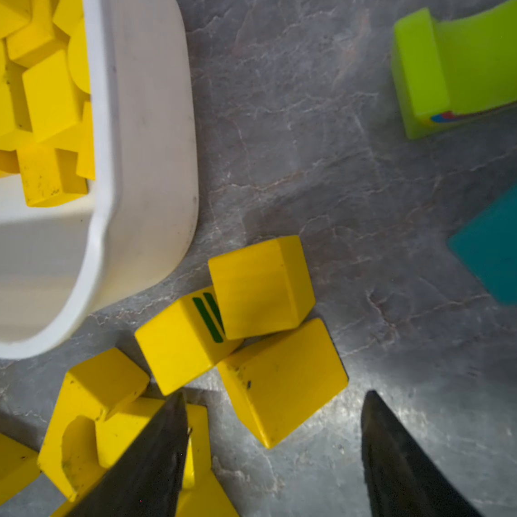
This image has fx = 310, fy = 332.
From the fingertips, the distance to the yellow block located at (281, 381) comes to 0.9 inches.
